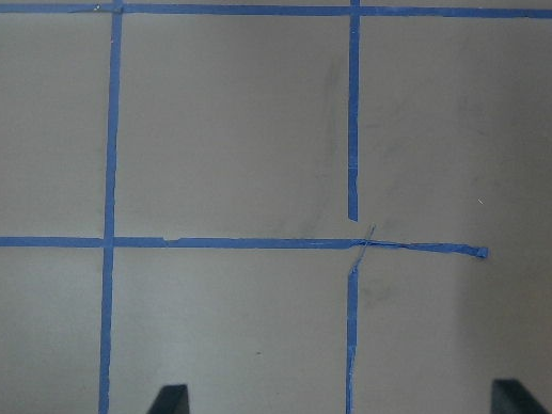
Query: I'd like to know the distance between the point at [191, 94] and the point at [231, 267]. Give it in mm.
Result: approximately 180 mm
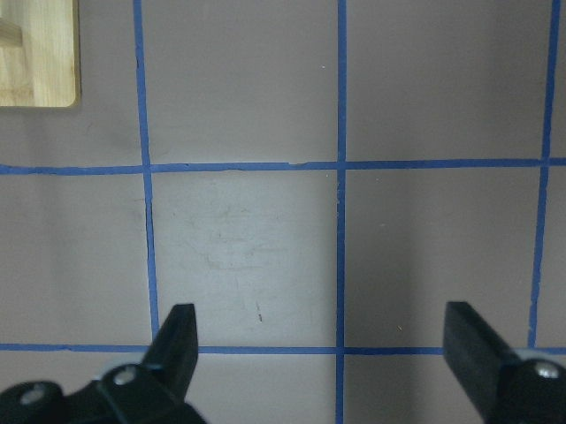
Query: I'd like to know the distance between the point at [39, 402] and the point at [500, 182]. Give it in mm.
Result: approximately 512 mm
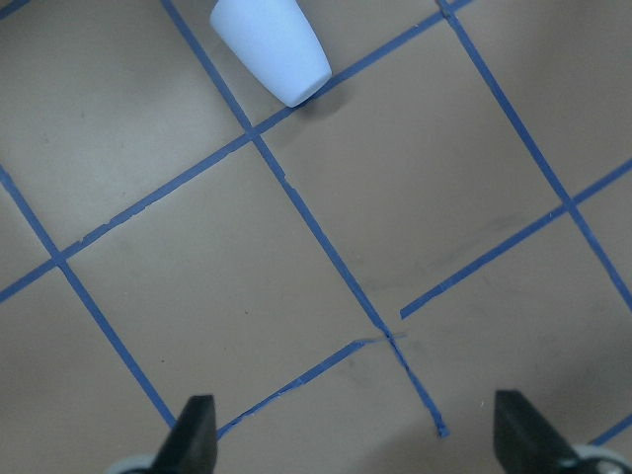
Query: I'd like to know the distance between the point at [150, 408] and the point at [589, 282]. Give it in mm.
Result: approximately 486 mm
